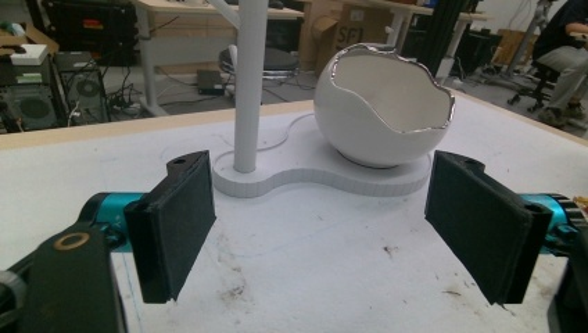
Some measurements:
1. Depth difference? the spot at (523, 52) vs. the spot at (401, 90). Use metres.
3.32 m
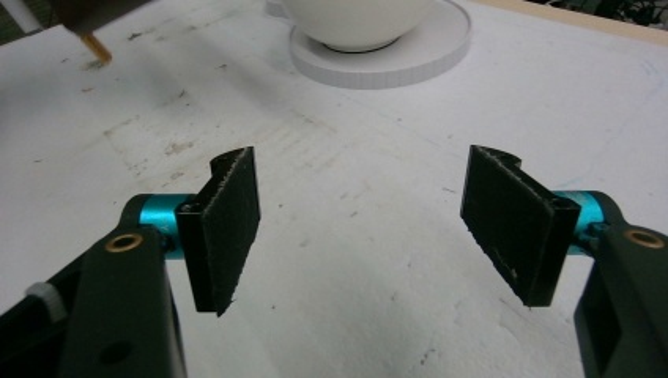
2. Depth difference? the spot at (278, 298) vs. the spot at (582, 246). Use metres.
0.08 m
